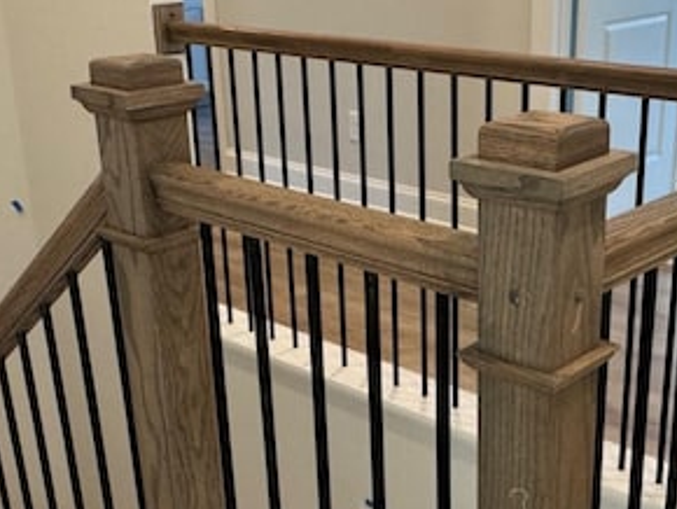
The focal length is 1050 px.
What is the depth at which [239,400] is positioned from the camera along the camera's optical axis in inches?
132

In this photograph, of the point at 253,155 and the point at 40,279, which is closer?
the point at 40,279

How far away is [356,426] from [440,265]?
1949 mm

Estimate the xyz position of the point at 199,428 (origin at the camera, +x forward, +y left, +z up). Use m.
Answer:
(1.56, 0.21, -0.26)

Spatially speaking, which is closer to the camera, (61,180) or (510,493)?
(510,493)

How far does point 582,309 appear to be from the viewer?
0.97m

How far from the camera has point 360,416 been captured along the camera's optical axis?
2.94 m

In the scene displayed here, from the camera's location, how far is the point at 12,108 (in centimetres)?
436

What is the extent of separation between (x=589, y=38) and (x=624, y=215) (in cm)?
295

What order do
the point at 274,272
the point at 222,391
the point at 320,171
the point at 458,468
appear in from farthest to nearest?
the point at 320,171
the point at 274,272
the point at 458,468
the point at 222,391

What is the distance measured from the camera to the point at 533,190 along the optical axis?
0.92m

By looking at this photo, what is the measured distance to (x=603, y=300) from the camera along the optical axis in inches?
41.2

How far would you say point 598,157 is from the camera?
0.96 m

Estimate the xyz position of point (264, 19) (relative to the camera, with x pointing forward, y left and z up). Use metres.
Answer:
(5.01, 0.34, 1.09)

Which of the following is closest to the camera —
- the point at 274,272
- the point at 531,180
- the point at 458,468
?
the point at 531,180

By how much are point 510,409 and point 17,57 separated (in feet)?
12.0

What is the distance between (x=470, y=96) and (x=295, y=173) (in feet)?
3.92

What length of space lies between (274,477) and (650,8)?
10.5ft

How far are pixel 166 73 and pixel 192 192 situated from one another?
0.18 metres

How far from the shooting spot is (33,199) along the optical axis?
14.6 feet

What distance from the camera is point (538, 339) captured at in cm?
97

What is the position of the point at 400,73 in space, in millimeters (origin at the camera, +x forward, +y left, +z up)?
(4409, -261, 747)

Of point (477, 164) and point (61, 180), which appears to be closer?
point (477, 164)
